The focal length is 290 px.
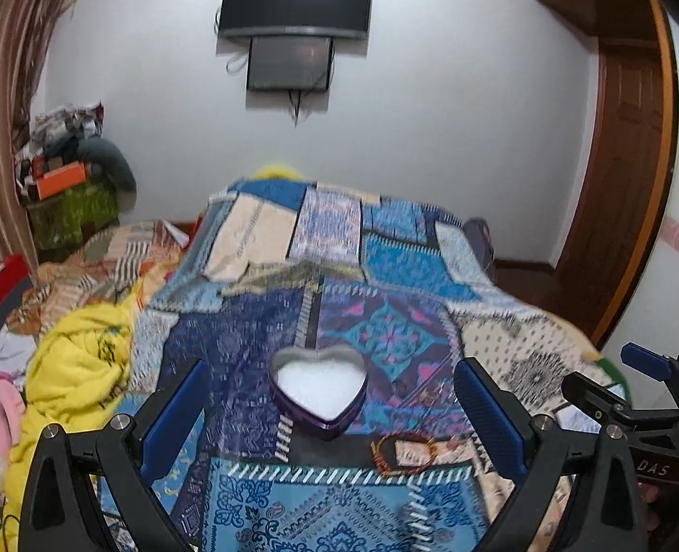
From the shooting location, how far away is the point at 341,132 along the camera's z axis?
1.36 m

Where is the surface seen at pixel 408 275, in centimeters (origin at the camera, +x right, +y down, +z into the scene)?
(15.6, -0.1, 64.6)

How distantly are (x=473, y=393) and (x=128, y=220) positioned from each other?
193.0 cm

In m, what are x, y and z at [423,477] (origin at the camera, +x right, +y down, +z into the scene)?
(0.077, 0.181, 0.208)

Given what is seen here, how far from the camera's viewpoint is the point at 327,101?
1266mm

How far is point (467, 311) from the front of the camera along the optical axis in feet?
1.43

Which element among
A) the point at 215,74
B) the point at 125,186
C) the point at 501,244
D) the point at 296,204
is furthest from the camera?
the point at 501,244

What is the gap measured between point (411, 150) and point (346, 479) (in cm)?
154.4

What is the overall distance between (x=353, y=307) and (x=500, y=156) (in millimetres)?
1632

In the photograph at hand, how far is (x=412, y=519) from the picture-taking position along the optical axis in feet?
0.55

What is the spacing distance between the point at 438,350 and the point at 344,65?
4.602 feet

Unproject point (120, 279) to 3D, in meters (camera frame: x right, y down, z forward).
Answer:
(-0.664, 0.008, 0.705)

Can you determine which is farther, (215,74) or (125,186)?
(125,186)

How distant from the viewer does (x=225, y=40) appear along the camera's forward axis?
1018mm

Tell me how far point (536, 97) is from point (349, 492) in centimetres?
209.5

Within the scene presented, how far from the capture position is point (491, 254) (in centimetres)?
153.7

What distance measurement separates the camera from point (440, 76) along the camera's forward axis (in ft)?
3.99

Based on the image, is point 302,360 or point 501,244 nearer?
point 302,360

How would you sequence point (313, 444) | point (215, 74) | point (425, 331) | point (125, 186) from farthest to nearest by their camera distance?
point (125, 186)
point (215, 74)
point (425, 331)
point (313, 444)

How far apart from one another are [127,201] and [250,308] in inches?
62.63

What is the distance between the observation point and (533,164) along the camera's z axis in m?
1.50

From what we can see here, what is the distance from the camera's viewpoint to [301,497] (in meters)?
0.18

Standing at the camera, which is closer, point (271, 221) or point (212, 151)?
point (271, 221)
